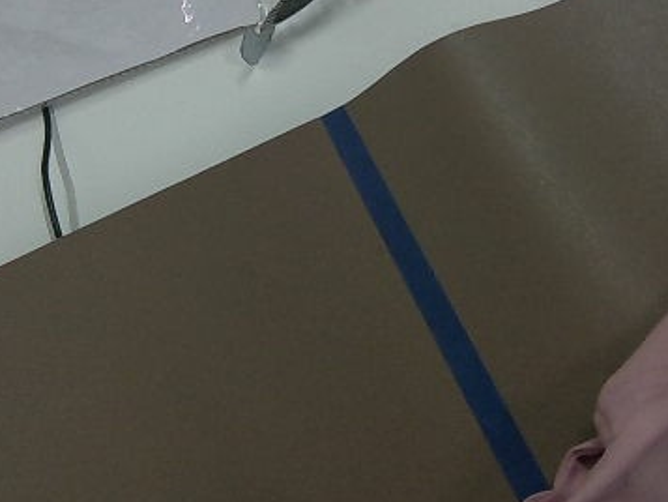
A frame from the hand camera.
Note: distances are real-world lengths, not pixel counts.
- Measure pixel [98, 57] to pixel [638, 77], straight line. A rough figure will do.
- 0.32 meters
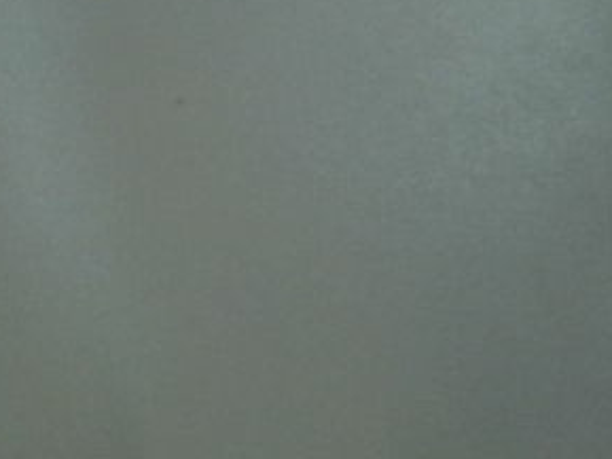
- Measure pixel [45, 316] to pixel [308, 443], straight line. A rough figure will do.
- 0.08 meters
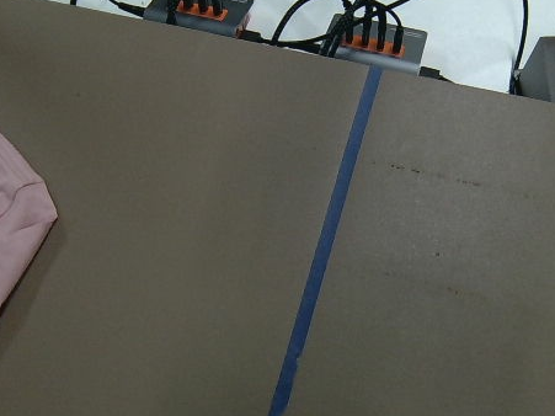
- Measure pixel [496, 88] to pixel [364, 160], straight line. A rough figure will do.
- 0.21 meters
